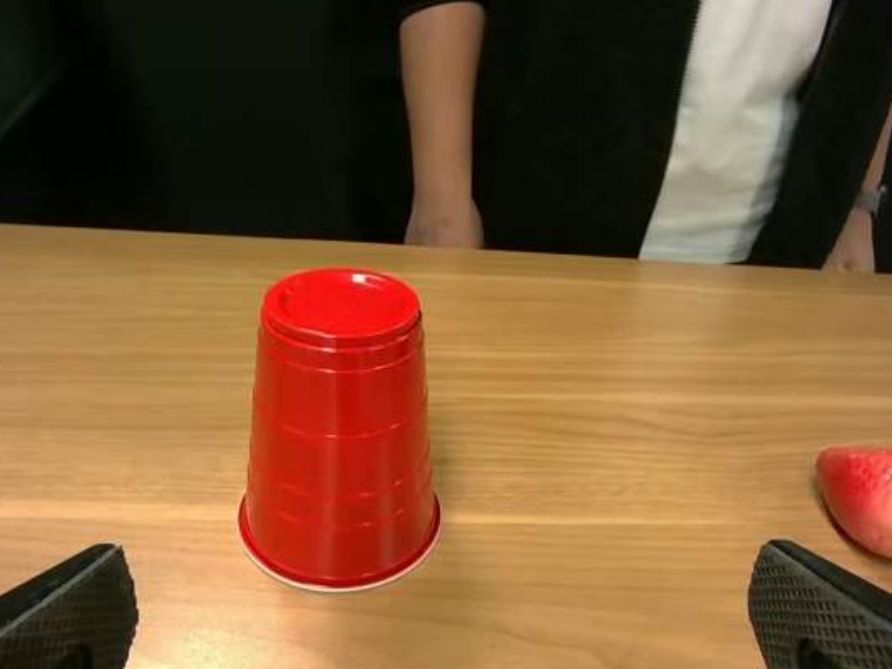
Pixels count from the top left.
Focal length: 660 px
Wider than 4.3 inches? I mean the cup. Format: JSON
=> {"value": false}
